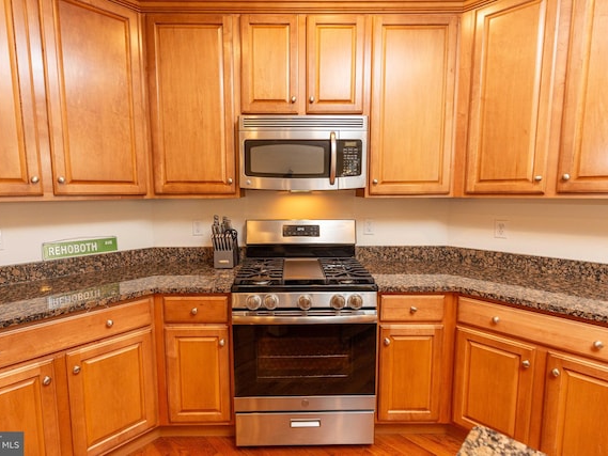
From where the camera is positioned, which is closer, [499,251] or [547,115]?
[547,115]

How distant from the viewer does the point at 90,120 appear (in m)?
1.63

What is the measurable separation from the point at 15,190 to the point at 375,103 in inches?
71.8

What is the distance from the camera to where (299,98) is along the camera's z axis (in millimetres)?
1879

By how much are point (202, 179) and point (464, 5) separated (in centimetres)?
172

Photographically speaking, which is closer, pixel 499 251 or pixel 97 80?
pixel 97 80

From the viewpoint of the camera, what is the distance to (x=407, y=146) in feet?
6.34

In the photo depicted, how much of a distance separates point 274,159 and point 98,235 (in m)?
1.20

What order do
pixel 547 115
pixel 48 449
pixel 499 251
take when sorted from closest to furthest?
pixel 48 449, pixel 547 115, pixel 499 251

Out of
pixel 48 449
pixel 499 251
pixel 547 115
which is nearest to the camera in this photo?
pixel 48 449

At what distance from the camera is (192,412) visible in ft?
5.77

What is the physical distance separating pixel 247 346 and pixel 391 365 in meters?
0.77

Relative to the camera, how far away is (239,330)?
1.66 meters

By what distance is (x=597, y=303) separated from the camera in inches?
56.8

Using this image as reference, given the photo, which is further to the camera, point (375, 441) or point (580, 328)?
point (375, 441)

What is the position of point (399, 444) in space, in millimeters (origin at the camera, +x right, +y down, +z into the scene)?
(518, 1188, 1843)

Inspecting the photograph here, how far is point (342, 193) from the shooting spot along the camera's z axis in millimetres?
2263

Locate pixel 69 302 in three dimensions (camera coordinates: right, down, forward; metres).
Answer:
(-1.02, 0.33, 1.42)

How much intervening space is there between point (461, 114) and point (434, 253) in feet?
2.99

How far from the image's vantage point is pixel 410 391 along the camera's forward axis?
5.92 feet

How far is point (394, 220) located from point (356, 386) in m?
1.10

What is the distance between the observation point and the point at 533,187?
170 cm

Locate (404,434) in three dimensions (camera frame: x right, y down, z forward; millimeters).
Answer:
(568, 1173, 1914)
